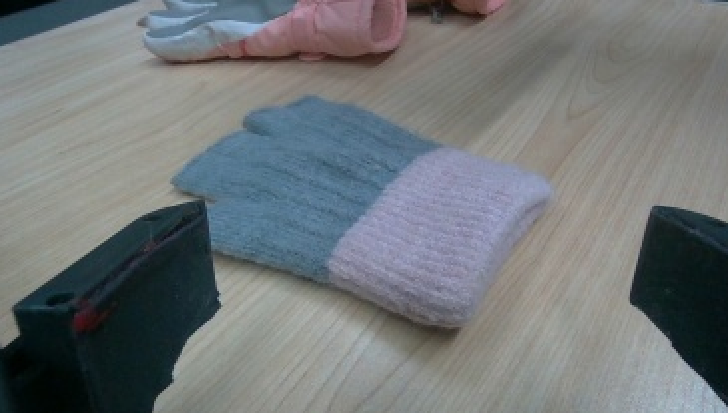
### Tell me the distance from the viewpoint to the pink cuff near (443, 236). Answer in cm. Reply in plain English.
From the viewpoint of this photo, the pink cuff near (443, 236) is 14.3 cm away.

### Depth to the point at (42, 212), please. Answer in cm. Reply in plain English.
The photo places the point at (42, 212) at a depth of 21.2 cm.

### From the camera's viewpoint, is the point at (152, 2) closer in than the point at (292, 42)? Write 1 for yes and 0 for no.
0

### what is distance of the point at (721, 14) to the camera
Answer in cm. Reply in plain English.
The range from the camera to the point at (721, 14) is 30.0 cm.

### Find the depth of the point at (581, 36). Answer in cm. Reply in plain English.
Looking through the camera, the point at (581, 36) is about 29.5 cm away.

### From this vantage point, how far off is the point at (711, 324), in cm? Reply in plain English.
The camera depth at the point at (711, 324) is 7.0 cm.

